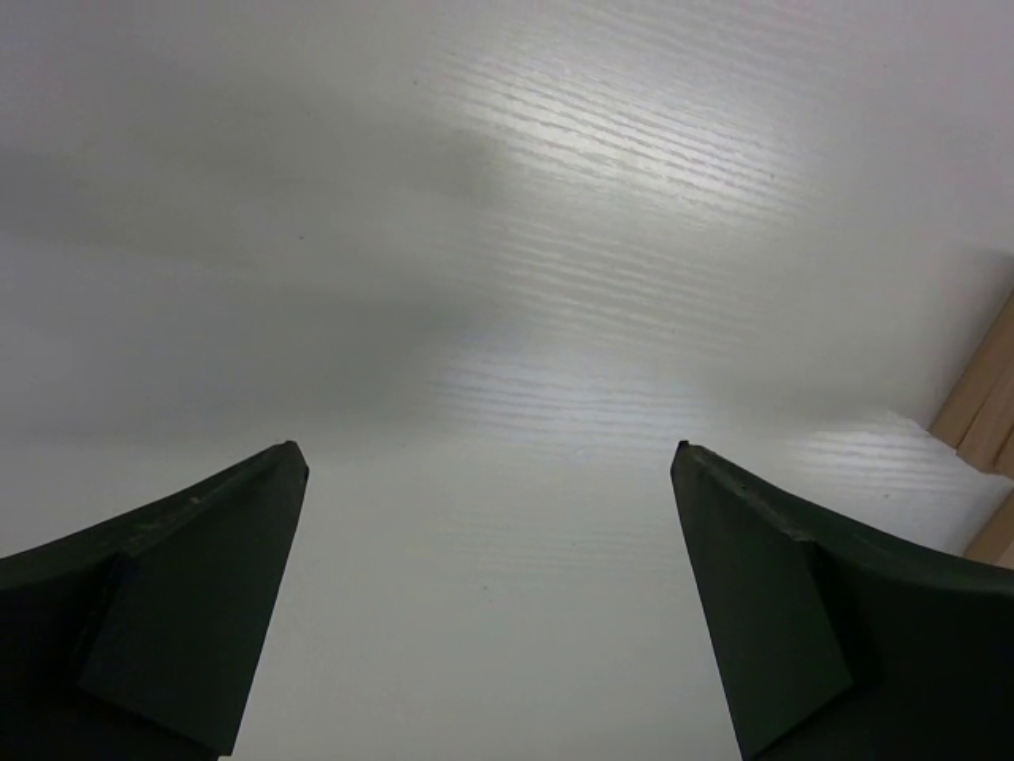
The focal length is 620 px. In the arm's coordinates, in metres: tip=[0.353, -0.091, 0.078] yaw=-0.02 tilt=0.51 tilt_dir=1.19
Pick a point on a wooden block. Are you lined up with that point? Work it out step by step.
Wooden block: pixel (987, 363)
Spot straight below the gripper: (451, 355)
Gap right in the picture ~ 0.218 m
Gap up in the picture ~ -0.020 m
Picture right, in the arm's axes = (cos(yaw), sin(yaw)) = (cos(-0.02), sin(-0.02)) = (1.000, -0.020)
Picture up, in the arm's axes = (-sin(yaw), cos(yaw)) = (0.020, 1.000)
Move = gap right * picture right + gap up * picture up = 0.218 * (1.000, -0.020) + (-0.020) * (0.020, 1.000) = (0.218, -0.024) m
Target = tip + move = (0.353, -0.091) + (0.218, -0.024) = (0.571, -0.115) m
Length of the move = sqrt(0.218**2 + (-0.024)**2) = 0.219 m
Lined up (within 0.02 m)? 0.219 >= 0.02, so no
